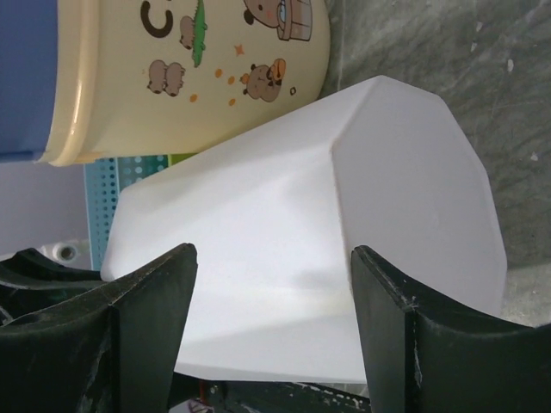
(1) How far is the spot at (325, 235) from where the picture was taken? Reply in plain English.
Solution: About 6.1 inches.
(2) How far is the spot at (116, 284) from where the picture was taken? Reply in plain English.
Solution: About 4.0 inches.
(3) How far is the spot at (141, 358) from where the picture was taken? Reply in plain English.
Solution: About 3.8 inches.
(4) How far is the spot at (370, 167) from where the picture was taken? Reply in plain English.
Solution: About 6.5 inches.
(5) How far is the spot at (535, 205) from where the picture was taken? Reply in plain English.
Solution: About 10.1 inches.
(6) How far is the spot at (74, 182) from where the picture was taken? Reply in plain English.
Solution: About 33.9 inches.
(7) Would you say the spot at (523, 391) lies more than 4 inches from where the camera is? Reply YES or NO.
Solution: NO
